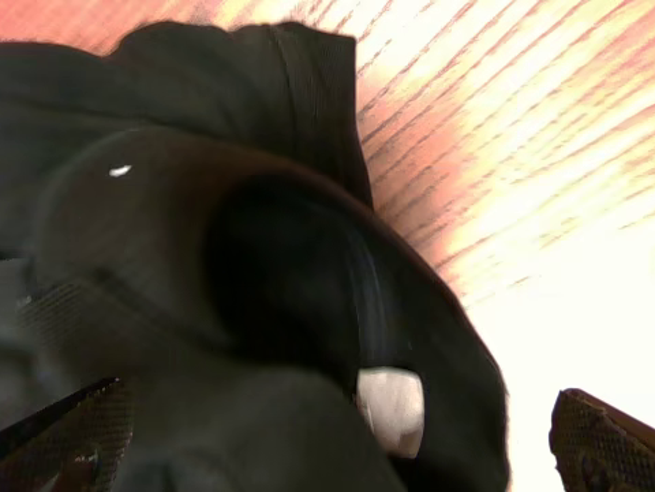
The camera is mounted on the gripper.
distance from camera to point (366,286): 172mm
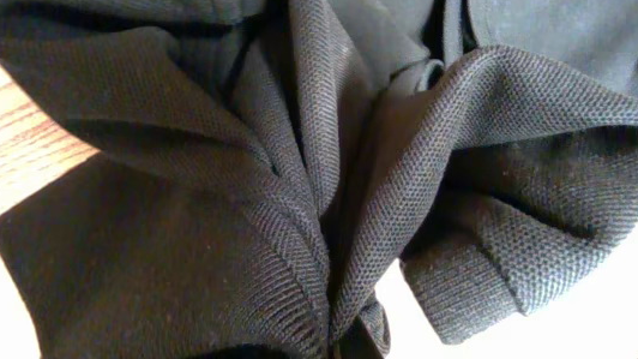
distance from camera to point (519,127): 104mm
